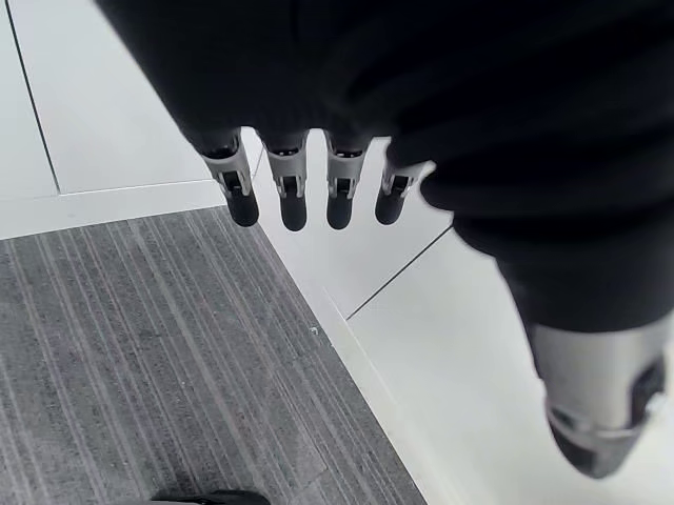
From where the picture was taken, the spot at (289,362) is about 68 cm away.
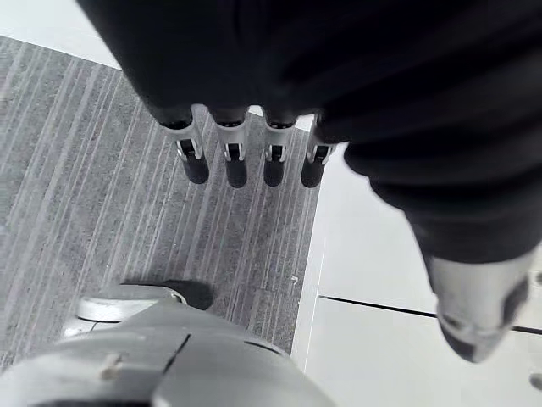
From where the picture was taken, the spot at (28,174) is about 53 cm away.
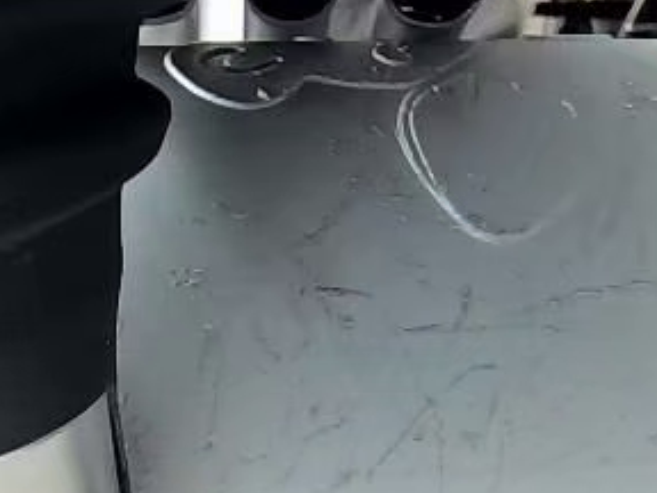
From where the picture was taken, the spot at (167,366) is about 7 cm away.
